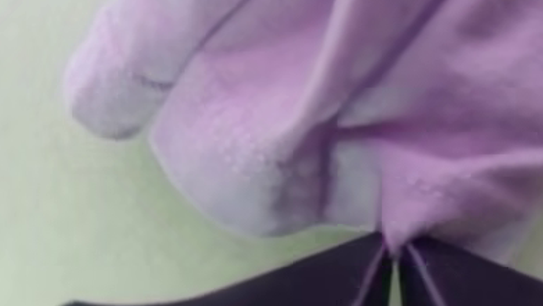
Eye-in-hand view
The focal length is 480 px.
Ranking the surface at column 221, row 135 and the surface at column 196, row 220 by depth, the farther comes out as the surface at column 196, row 220.
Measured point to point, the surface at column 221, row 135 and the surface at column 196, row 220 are 5 cm apart.
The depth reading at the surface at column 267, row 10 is 11 cm.
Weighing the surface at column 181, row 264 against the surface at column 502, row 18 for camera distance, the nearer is the surface at column 502, row 18.
